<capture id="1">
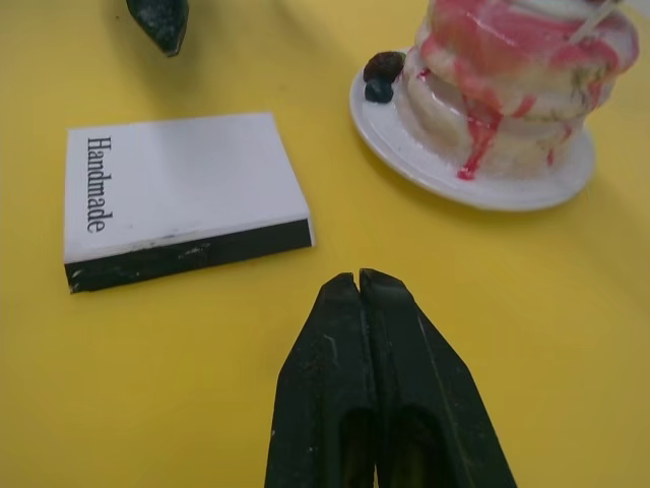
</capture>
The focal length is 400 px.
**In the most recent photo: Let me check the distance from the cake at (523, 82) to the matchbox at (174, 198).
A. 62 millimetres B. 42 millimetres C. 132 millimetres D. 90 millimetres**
C

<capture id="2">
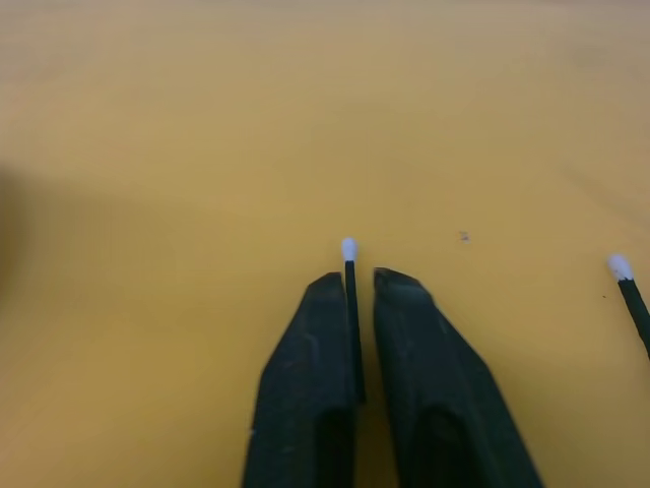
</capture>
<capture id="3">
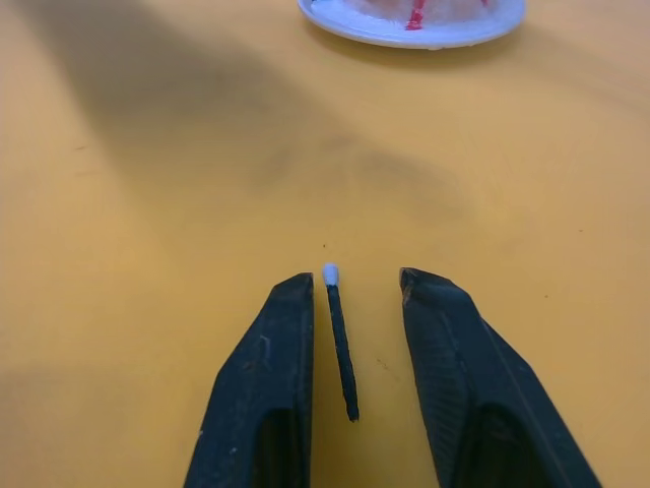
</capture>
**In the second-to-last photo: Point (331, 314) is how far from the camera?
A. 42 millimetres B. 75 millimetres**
B

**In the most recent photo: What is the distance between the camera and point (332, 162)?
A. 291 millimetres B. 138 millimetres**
B

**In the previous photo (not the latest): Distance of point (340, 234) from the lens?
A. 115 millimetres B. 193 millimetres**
A

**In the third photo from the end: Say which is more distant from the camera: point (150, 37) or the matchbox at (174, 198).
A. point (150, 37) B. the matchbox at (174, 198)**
A

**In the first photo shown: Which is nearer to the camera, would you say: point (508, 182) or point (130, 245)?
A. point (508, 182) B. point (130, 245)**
B

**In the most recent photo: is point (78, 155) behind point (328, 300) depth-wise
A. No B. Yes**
B

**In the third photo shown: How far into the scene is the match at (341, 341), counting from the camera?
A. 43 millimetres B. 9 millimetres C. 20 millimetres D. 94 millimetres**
D

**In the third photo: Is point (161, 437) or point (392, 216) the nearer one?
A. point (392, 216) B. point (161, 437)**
B

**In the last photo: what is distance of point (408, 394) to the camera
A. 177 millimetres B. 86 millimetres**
B

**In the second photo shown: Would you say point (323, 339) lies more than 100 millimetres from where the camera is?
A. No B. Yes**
A

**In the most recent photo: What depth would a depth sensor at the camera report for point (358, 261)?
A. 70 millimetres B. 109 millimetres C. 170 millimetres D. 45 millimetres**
B

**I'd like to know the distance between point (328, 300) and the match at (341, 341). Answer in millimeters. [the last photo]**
11 millimetres

